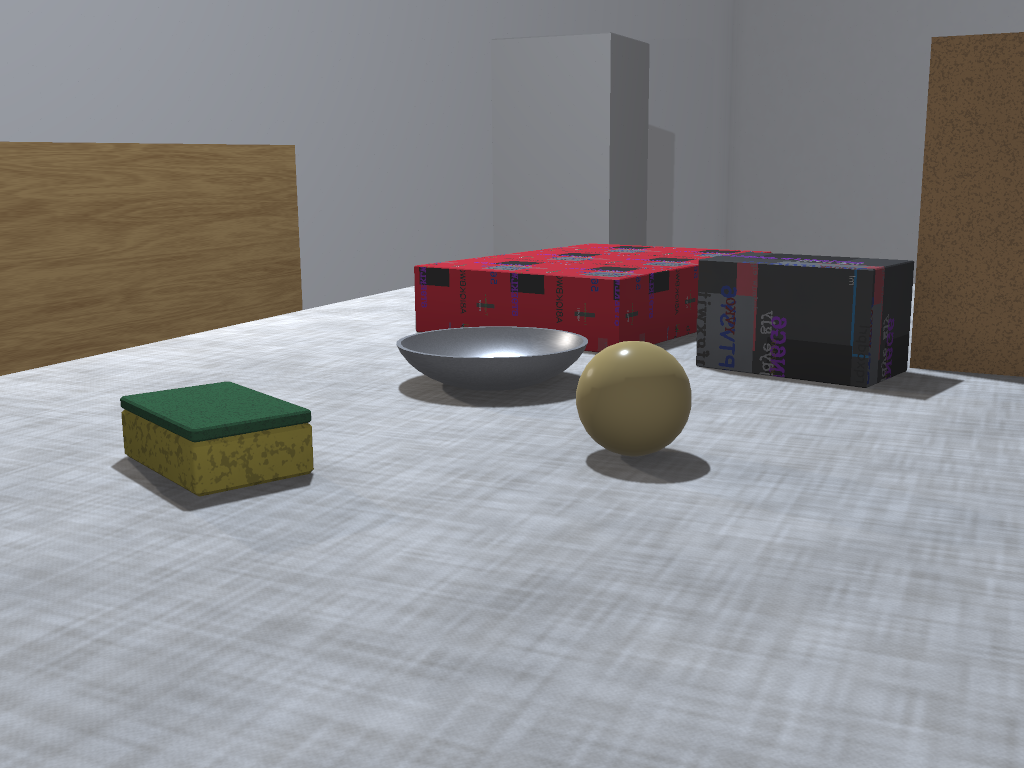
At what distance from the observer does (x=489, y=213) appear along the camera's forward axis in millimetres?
4381

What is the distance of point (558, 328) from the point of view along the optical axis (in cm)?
84.3

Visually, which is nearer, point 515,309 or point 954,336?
point 954,336

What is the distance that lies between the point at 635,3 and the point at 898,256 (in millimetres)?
1546

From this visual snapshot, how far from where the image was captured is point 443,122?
4.184 metres

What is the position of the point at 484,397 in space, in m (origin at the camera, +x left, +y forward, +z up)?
(0.017, 0.674, -0.008)

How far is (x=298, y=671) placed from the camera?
31.5 centimetres

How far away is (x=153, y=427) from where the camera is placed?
1.667ft

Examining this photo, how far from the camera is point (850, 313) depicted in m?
0.688

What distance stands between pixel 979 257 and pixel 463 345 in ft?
1.153

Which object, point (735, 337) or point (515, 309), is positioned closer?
point (735, 337)

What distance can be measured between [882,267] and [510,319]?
29.8 centimetres

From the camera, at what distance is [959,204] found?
2.366 feet

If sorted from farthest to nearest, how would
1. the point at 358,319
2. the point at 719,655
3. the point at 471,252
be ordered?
the point at 471,252, the point at 358,319, the point at 719,655

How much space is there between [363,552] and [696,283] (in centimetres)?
55.6

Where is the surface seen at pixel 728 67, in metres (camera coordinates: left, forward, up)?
(-1.008, 5.065, 1.473)

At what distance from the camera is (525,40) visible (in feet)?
11.718
